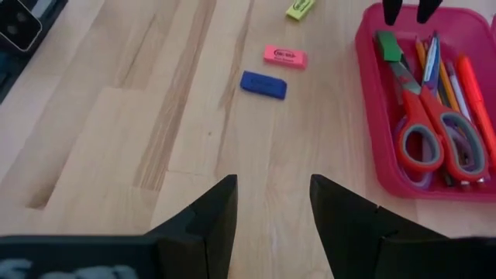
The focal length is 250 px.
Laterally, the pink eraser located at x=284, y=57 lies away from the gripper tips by 29 millimetres right.
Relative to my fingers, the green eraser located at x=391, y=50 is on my right.
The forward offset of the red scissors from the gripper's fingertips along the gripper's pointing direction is 138 millimetres.
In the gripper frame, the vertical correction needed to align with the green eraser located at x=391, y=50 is 53 millimetres up.
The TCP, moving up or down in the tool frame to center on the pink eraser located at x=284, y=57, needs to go 45 millimetres up.
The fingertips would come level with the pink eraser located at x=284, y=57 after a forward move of 206 millimetres.
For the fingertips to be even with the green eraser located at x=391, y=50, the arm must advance 205 millimetres.
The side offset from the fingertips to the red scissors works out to 164 millimetres right.
